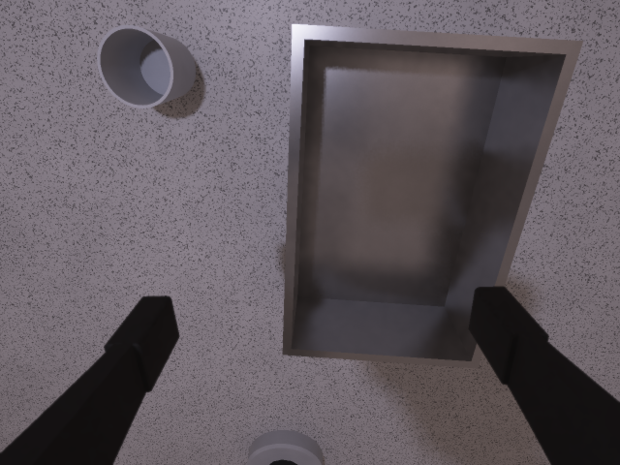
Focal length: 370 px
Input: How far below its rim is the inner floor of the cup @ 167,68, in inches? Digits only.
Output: 1.9
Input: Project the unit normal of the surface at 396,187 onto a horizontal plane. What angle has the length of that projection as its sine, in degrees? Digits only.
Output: 0
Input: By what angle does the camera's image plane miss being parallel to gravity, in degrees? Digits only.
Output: 65
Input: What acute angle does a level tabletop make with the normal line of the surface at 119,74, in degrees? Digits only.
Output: 3
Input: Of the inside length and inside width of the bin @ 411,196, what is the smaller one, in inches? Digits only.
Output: 5.4
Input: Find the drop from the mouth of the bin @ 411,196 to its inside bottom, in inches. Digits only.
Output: 2.7
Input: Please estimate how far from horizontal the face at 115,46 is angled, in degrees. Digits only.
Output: 87
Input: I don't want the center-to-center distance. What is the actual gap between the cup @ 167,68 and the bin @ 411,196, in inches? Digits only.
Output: 2.9
